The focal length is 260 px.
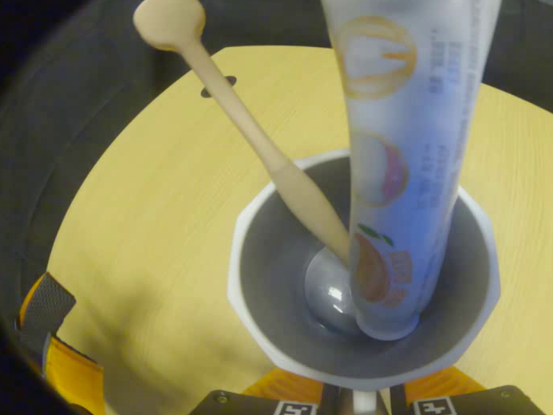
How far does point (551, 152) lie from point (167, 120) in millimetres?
556

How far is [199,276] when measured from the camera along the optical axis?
228mm

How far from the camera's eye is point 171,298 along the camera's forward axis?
0.227 metres

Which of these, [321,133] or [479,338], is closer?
[479,338]

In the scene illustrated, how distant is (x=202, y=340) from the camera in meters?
0.200

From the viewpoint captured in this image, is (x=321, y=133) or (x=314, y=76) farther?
(x=314, y=76)

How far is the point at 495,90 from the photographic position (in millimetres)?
240

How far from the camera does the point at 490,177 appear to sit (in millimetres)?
187

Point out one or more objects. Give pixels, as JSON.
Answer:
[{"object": "toothpaste", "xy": [408, 126]}, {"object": "toothbrush", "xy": [248, 134]}, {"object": "cup", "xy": [264, 246]}]

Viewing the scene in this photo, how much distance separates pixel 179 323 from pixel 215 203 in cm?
13.8

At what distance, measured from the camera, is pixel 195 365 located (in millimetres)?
193

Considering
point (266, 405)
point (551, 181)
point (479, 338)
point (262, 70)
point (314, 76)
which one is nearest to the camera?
point (266, 405)

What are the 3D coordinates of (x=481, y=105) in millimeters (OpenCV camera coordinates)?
(253, -164, 233)

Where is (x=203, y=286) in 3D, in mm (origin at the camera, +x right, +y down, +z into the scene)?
(-72, 79, 222)

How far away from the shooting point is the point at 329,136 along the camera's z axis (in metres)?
0.266

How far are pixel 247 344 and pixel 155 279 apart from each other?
12.4 centimetres

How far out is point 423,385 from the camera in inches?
2.29

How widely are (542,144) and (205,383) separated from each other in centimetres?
48.8
